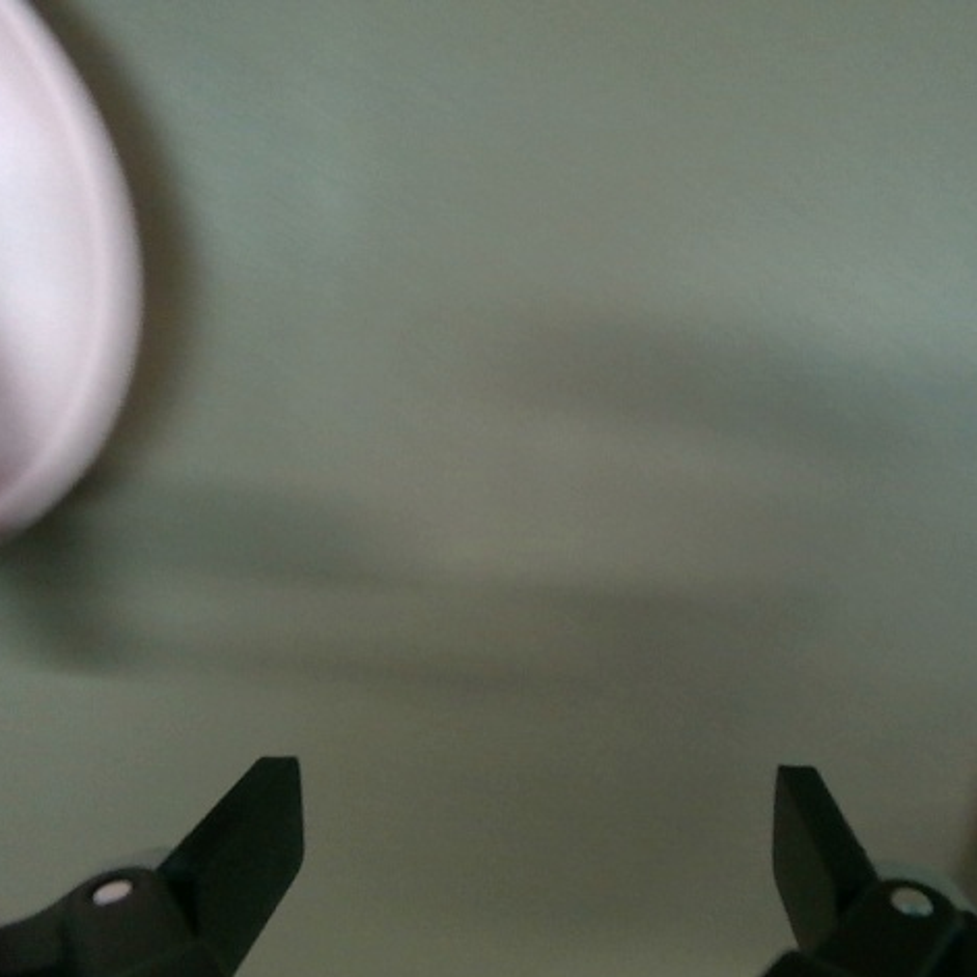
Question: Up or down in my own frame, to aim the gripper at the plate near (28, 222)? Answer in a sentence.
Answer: It's up.

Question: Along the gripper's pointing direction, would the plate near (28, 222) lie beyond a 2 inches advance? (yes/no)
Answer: Yes

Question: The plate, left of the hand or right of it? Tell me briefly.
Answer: Going by the photo, left.

